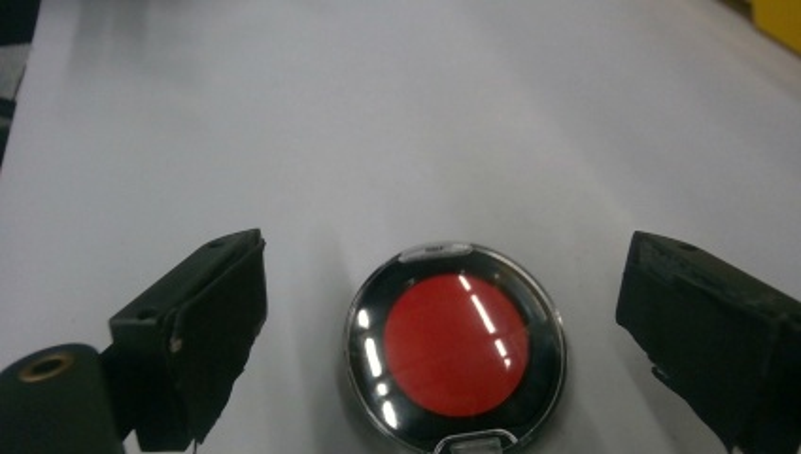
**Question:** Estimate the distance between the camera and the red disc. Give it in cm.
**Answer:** 11.5 centimetres

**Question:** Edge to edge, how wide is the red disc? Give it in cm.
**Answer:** 3.9 centimetres

